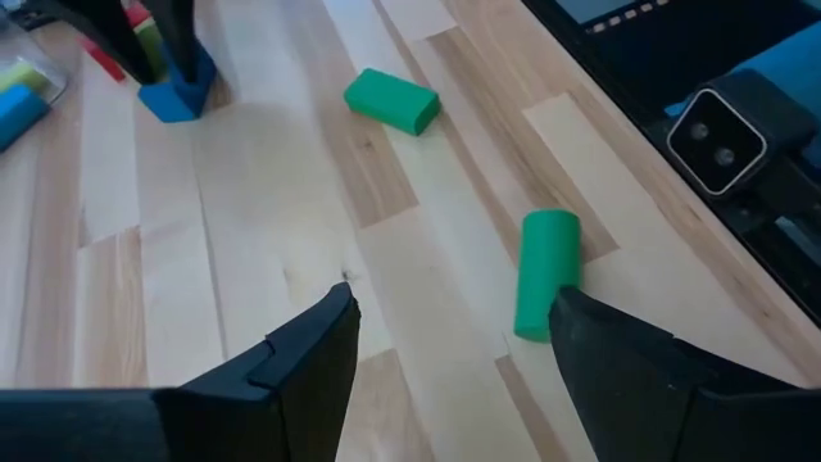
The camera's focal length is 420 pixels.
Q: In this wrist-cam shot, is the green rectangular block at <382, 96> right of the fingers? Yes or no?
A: No.
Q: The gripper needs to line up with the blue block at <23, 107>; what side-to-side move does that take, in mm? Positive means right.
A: -326
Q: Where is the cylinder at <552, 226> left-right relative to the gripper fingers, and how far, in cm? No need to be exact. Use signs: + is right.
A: 6
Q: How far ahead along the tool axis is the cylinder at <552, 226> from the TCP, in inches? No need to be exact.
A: 4
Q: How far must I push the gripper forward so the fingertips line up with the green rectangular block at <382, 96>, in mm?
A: 196
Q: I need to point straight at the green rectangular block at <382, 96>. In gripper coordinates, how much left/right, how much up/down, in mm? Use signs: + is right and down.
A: -32, -47
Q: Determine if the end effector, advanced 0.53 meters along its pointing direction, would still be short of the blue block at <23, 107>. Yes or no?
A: No.
